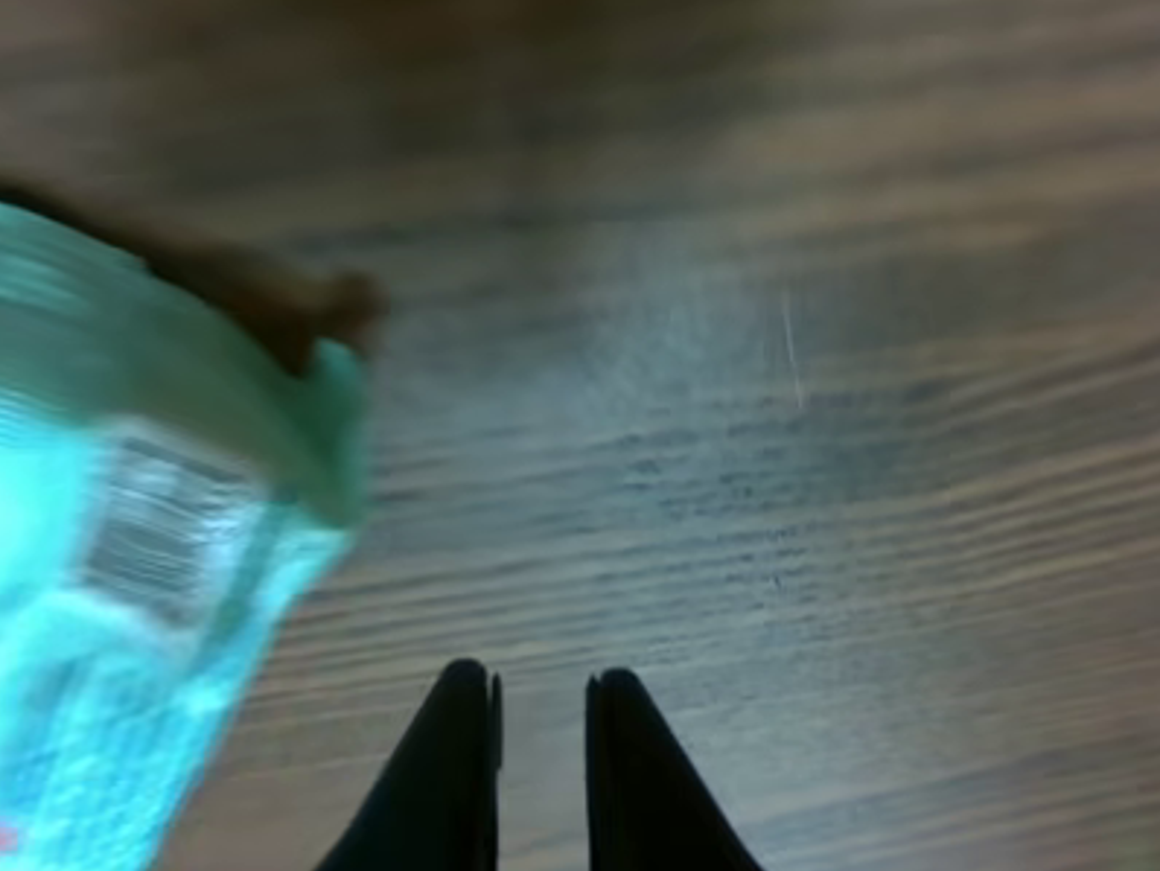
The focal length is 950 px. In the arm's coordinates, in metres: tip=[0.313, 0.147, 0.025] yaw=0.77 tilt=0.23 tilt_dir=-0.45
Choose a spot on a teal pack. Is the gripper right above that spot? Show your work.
Teal pack: at (4, 490)
Where the gripper would land: (547, 483)
Offset right in the image ≈ -0.055 m
Offset up in the image ≈ 0.018 m
Image right, in the arm's axes = (cos(yaw), sin(yaw)) = (cos(0.77), sin(0.77)) = (0.718, 0.696)
Image up, in the arm's axes = (-sin(yaw), cos(yaw)) = (-0.696, 0.718)
Move = offset right × image right + offset up × image up = -0.055 × (0.718, 0.696) + 0.018 × (-0.696, 0.718) = (-0.052, -0.025) m
Target = tip + move = (0.313, 0.147) + (-0.052, -0.025) = (0.261, 0.122) m
Distance to move = √((-0.052)² + (-0.025)²) = 0.058 m
Lined up (within 0.02 m)? 0.058 ≥ 0.02, so no
